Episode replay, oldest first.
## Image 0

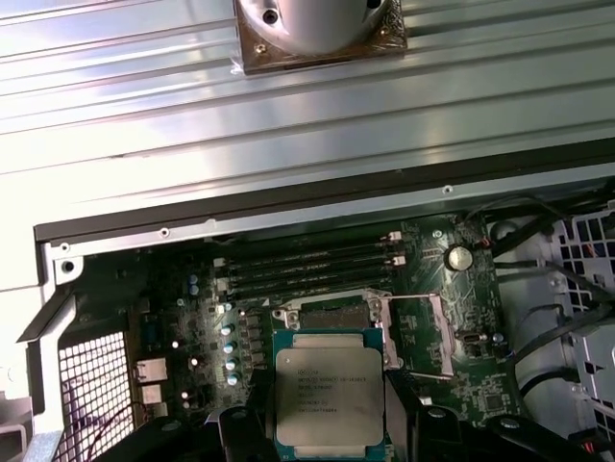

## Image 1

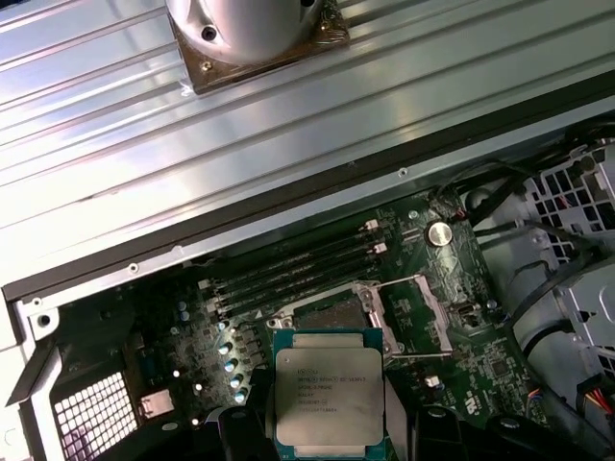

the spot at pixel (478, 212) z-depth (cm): 34.1
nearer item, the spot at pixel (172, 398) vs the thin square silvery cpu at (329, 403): thin square silvery cpu at (329, 403)
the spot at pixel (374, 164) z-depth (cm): 18.5
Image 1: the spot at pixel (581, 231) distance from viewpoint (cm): 29.0
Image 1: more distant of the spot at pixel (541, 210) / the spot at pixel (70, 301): spot at pixel (541, 210)
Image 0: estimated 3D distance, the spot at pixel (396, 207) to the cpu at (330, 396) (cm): 9.1
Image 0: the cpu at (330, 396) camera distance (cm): 14.9
